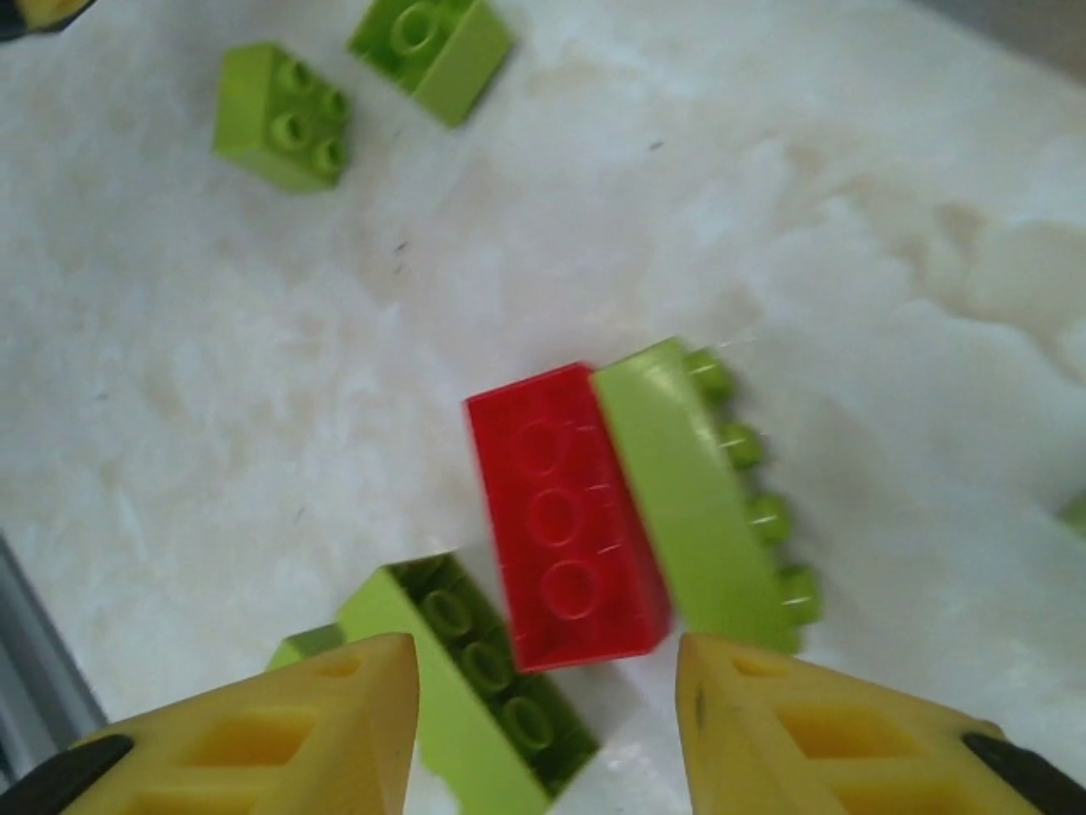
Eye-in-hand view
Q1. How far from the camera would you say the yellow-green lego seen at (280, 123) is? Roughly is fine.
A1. 18 centimeters

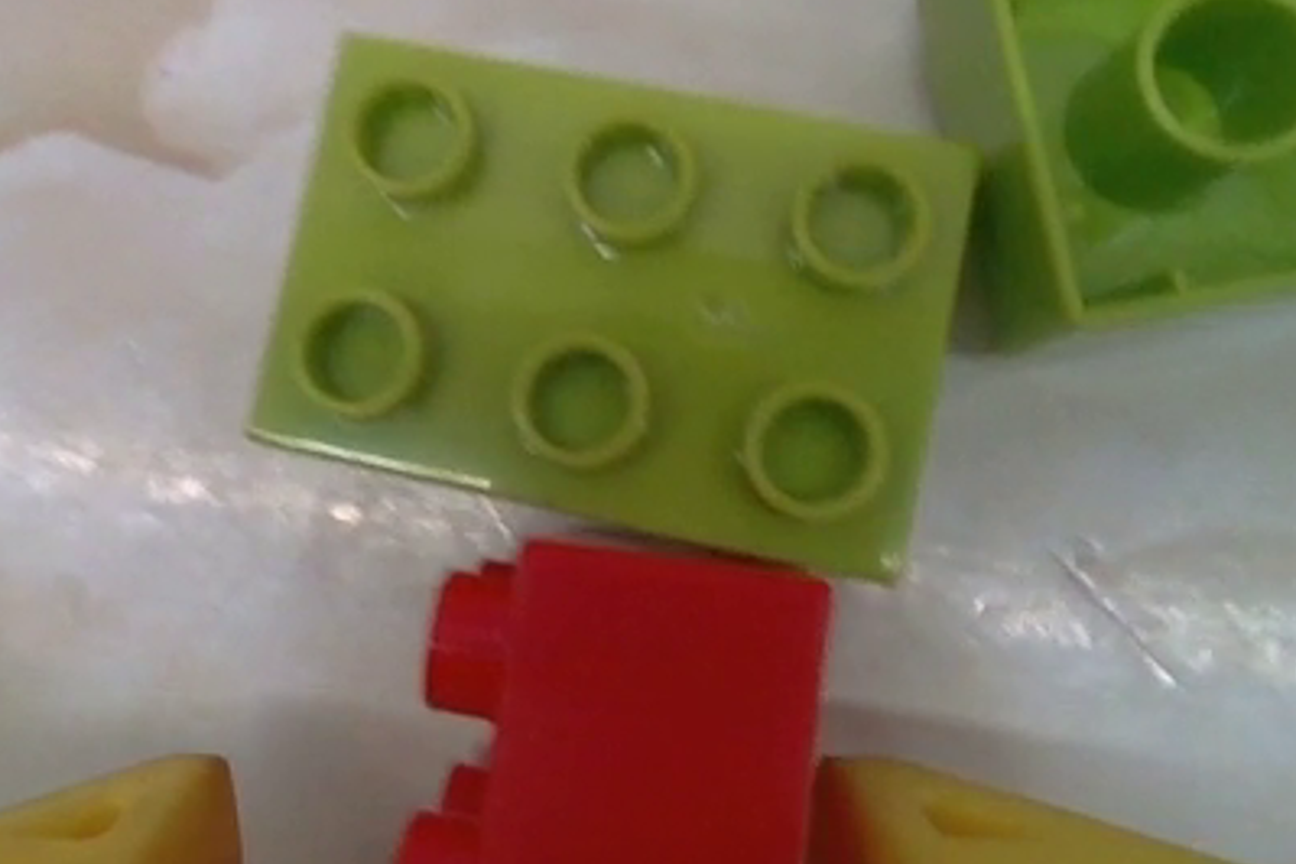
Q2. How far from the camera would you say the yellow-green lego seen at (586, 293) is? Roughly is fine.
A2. 9 centimeters

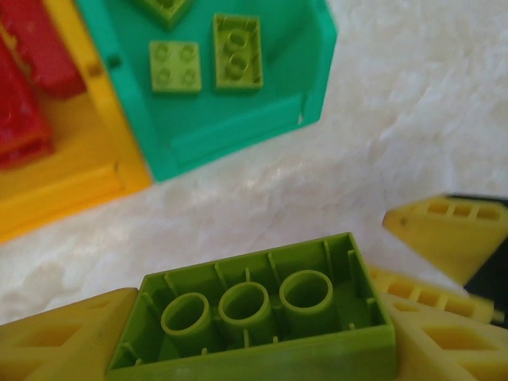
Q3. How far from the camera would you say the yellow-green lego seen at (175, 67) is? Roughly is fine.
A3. 20 centimeters

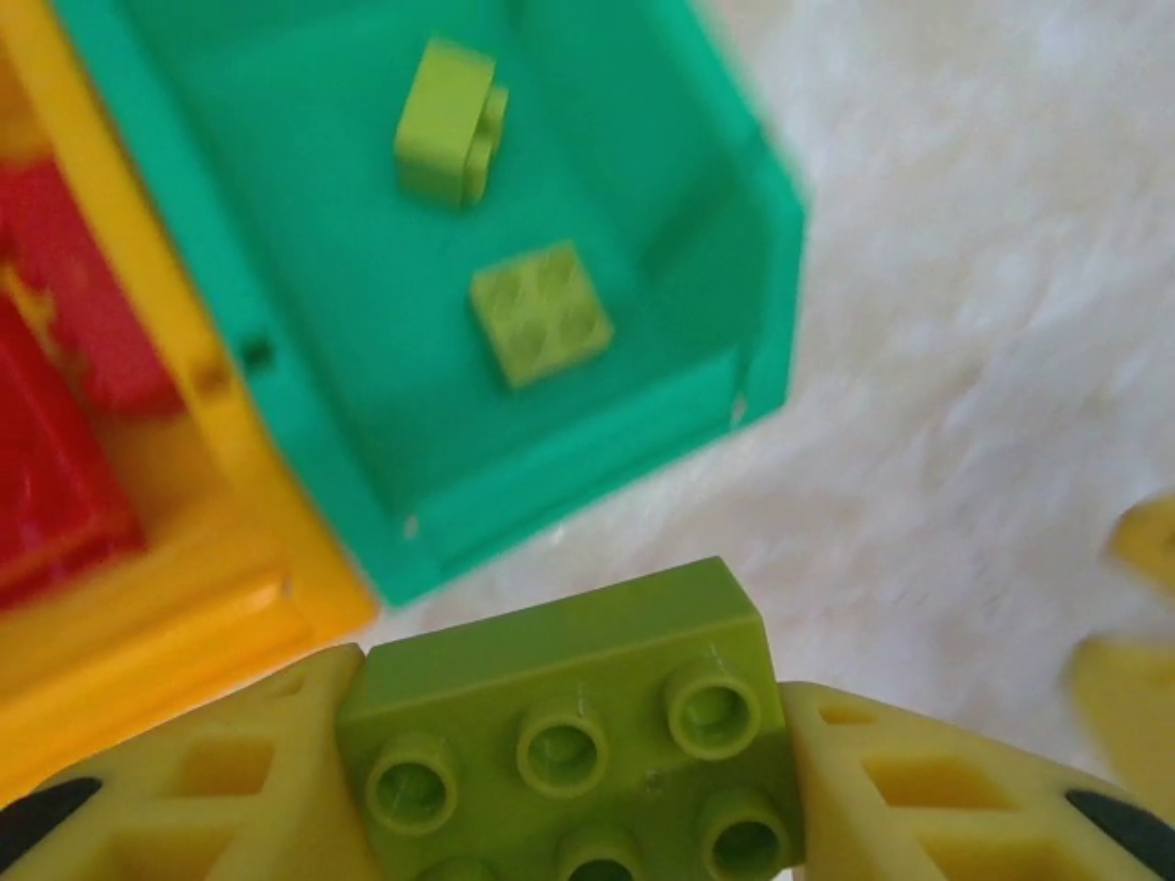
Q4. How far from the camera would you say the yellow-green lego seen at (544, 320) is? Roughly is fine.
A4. 20 centimeters

